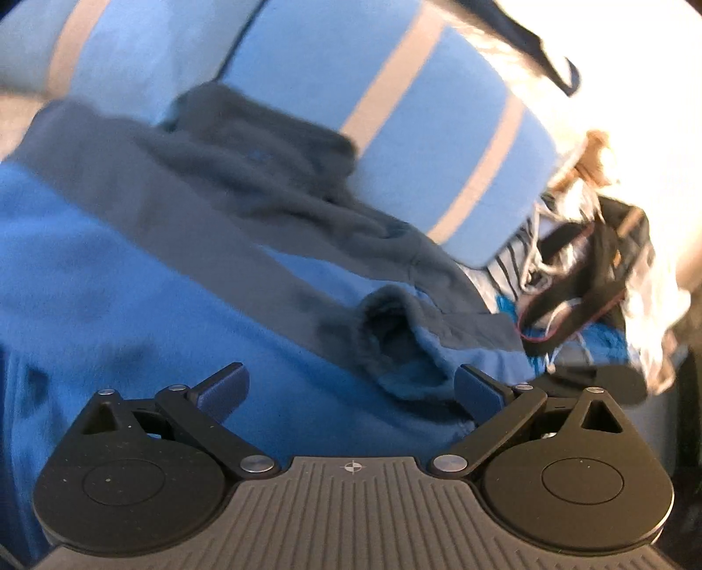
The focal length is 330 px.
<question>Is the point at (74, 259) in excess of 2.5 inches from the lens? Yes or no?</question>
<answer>yes</answer>
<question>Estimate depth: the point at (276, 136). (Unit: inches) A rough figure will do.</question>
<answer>About 11 inches.</answer>
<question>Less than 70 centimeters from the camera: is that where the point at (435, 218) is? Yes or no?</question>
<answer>yes</answer>
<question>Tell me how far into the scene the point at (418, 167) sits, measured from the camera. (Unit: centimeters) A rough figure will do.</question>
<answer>Roughly 38 centimeters from the viewpoint.</answer>
